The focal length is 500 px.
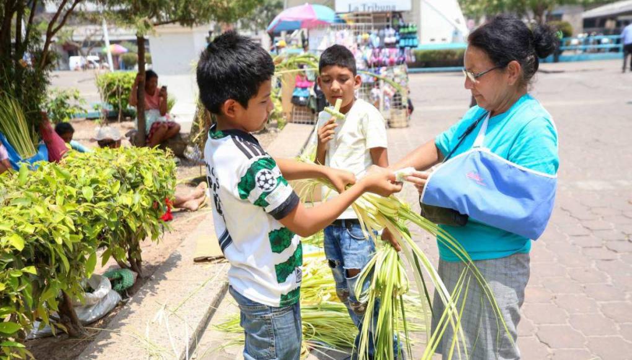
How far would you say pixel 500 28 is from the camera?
5.92 feet

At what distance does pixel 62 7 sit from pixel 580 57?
28444mm

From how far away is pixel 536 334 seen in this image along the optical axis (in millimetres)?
3225

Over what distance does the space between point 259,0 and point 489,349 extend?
8.05 metres

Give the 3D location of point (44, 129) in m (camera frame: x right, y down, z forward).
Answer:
(-2.89, -0.54, 5.31)

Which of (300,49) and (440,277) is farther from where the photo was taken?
(300,49)

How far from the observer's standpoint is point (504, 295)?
1.91 metres

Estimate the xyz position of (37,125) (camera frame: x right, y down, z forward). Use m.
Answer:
(-2.96, -0.58, 5.29)

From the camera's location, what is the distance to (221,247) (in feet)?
6.06

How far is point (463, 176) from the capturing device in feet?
5.76

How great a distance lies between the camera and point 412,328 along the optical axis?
3.21 m

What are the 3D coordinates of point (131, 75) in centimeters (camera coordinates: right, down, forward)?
(-474, -269, 1282)

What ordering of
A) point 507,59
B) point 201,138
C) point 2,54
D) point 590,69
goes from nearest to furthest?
point 507,59 < point 2,54 < point 201,138 < point 590,69

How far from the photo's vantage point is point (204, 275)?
376cm

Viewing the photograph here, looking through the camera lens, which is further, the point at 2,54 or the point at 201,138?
the point at 201,138

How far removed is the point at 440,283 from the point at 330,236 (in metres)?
0.77

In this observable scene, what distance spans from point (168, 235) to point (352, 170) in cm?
300

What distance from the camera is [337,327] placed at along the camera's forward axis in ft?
10.5

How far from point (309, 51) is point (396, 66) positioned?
1.81 meters

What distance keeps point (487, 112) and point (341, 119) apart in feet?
2.98

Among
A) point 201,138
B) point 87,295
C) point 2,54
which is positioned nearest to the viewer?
point 87,295

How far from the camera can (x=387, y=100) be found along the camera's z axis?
10.6m

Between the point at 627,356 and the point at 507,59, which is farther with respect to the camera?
the point at 627,356
